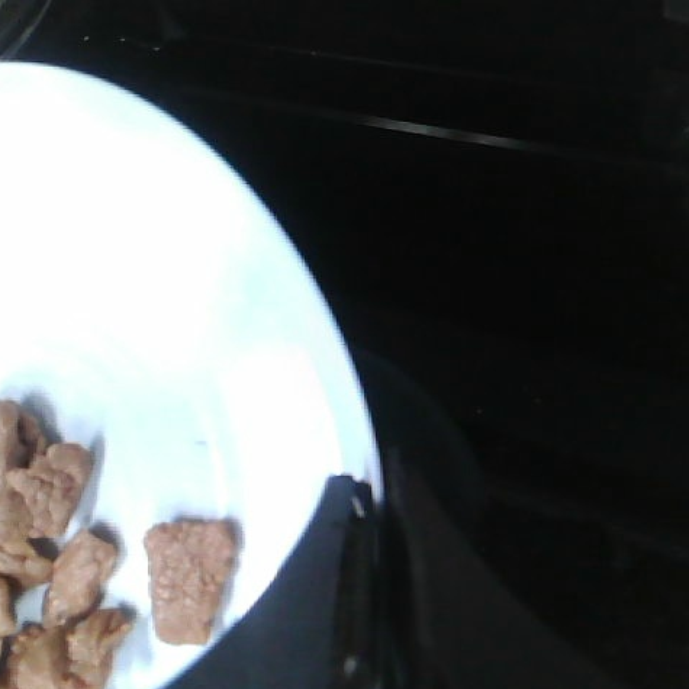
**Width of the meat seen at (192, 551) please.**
I'd estimate 1.6 cm.

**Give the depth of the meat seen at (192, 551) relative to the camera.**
It's roughly 14.5 cm from the lens.

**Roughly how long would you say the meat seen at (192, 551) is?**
2.4 cm, roughly.

